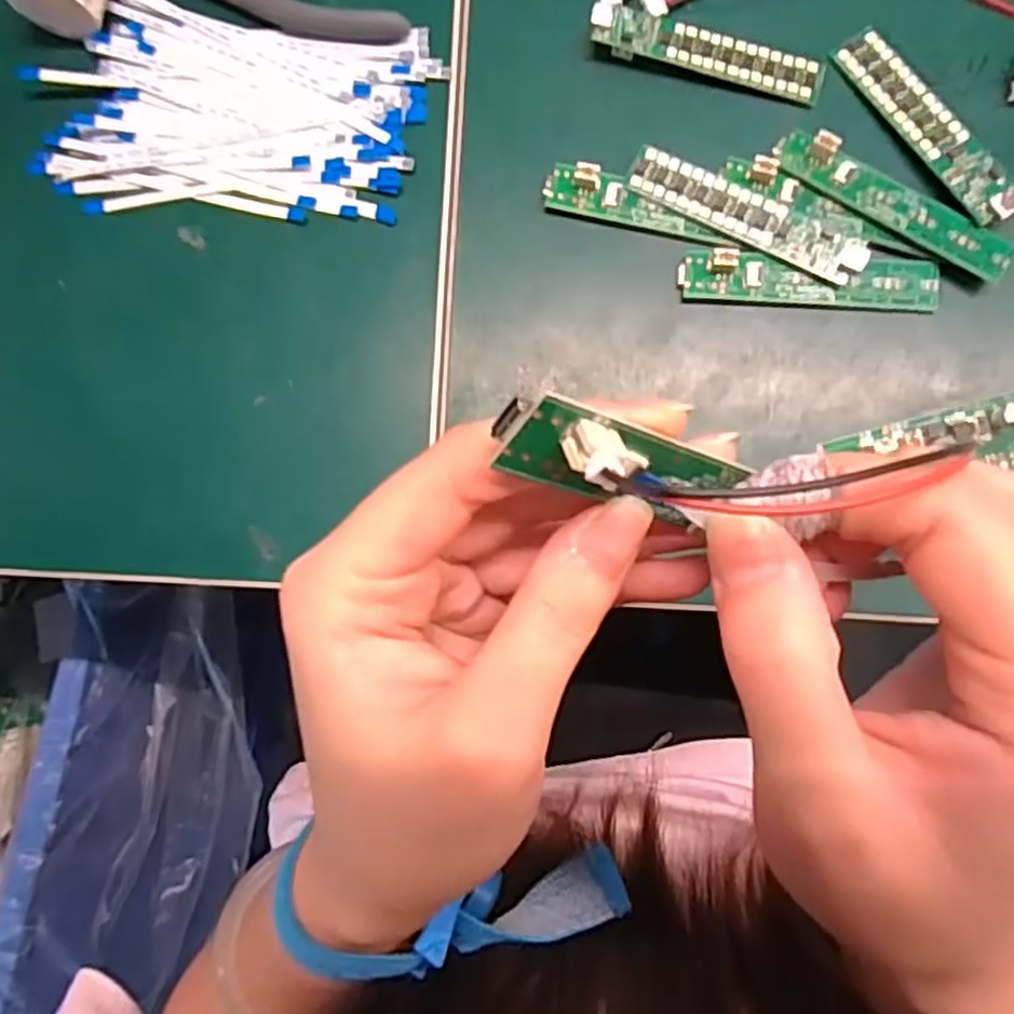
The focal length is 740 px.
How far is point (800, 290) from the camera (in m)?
0.252
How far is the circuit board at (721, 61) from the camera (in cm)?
26.9
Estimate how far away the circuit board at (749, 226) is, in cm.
25.6
